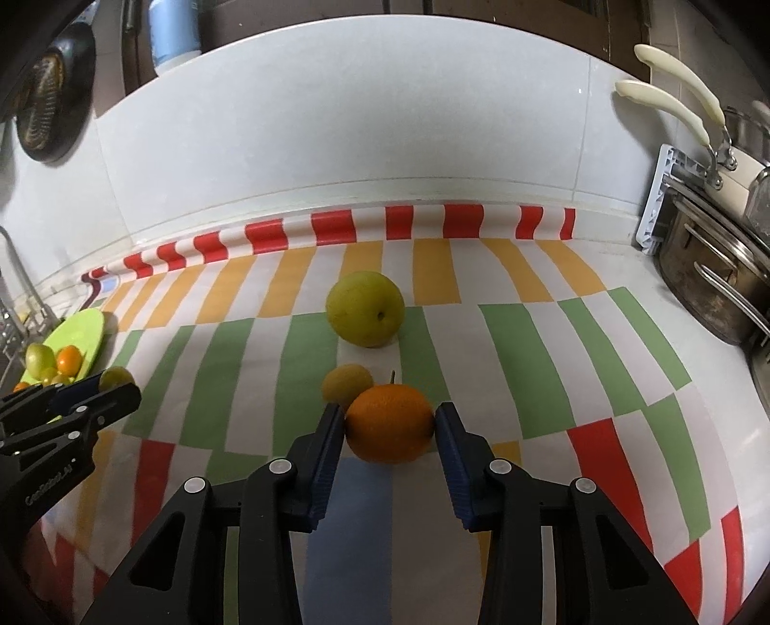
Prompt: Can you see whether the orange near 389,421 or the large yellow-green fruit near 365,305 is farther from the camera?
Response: The large yellow-green fruit

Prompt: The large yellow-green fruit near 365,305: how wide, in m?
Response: 0.049 metres

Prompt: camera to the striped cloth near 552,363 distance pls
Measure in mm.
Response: 181 millimetres

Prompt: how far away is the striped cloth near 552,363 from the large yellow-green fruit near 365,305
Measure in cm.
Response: 13.2 centimetres

